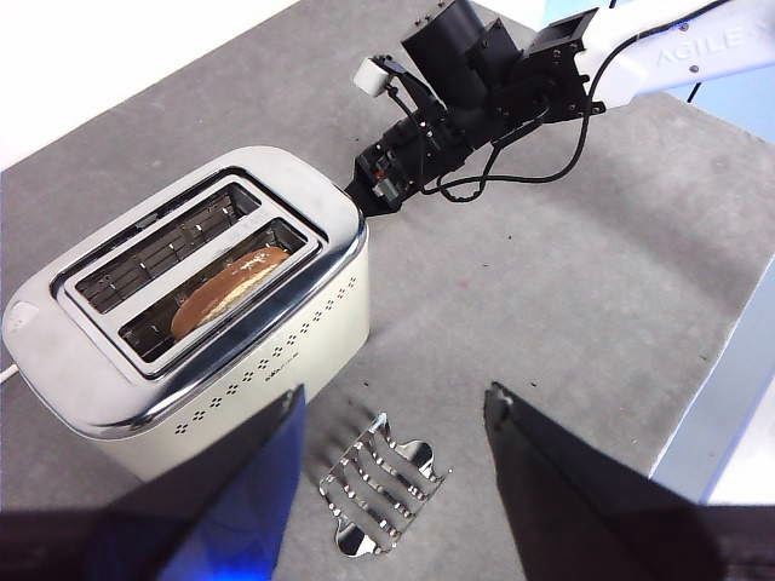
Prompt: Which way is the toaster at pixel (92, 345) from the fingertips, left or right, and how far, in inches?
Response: 7.8in to the left

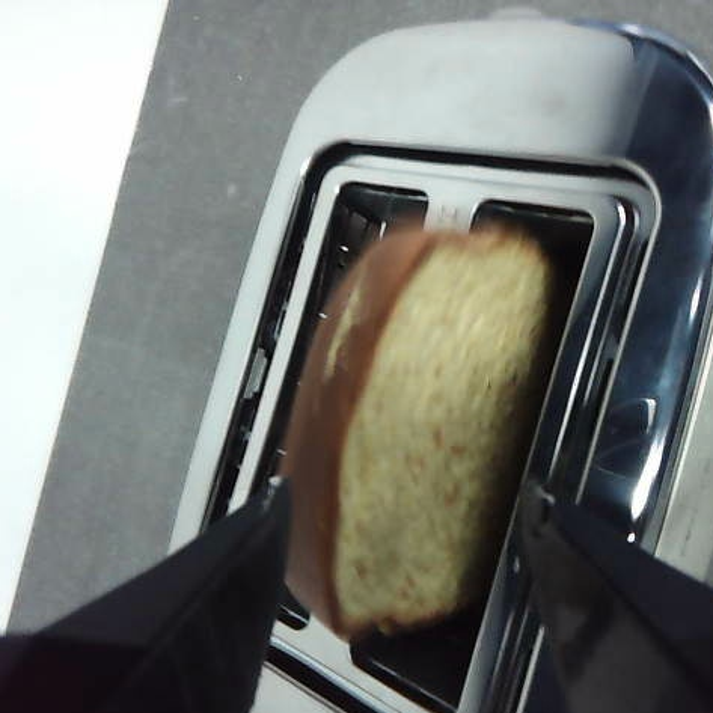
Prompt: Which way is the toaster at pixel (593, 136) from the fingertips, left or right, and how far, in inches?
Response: 2.0in to the right

